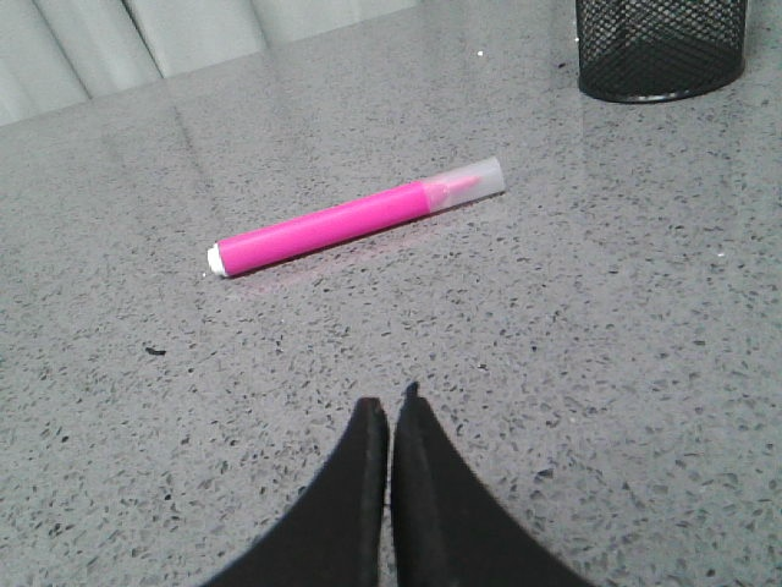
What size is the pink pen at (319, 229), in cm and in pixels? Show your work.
True size ≈ 13.2 cm
Opposite edges: (209, 263), (501, 174)
Size in pixels = sqrt((501 - 209)^2 + (263 - 174)^2) = 305 px
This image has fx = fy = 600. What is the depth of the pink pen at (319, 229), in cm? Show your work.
Distance = focal length * true size / size in pixels = 600 * 13.2 / 305 = 26.0 cm
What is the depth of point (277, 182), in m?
0.334
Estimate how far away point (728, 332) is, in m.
0.175
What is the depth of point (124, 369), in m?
0.228
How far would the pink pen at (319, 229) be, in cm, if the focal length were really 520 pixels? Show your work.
Distance = focal length * true size / size in pixels = 520 * 13.2 / 305 = 22.5 cm
